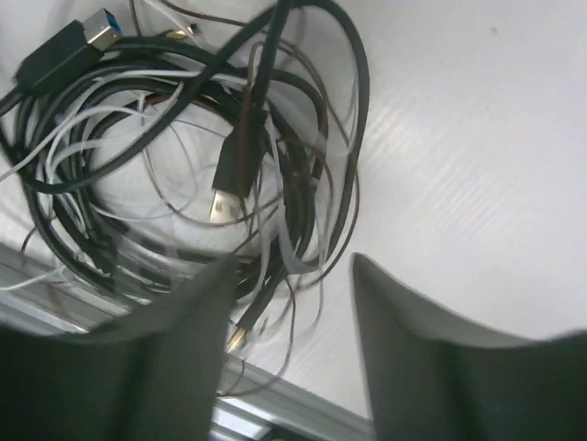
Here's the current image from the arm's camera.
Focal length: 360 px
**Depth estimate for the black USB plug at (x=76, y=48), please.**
15.7 cm

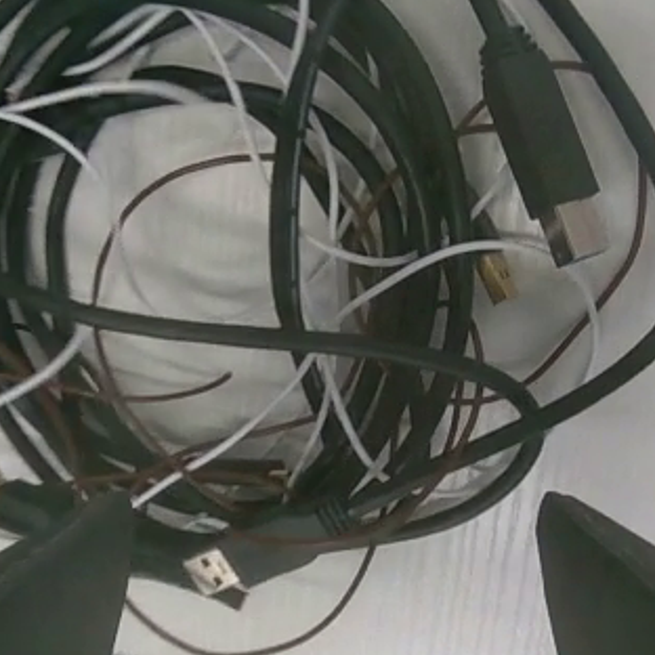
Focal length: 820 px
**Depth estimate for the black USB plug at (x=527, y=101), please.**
17.6 cm

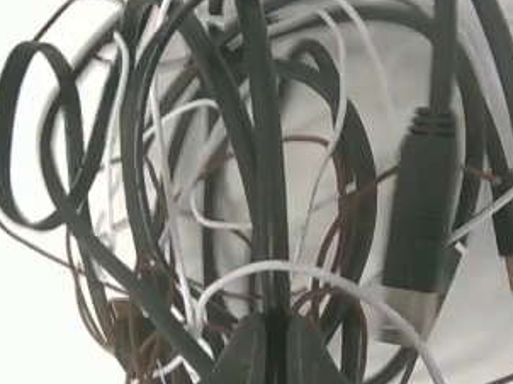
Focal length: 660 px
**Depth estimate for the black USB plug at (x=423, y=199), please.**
18.3 cm

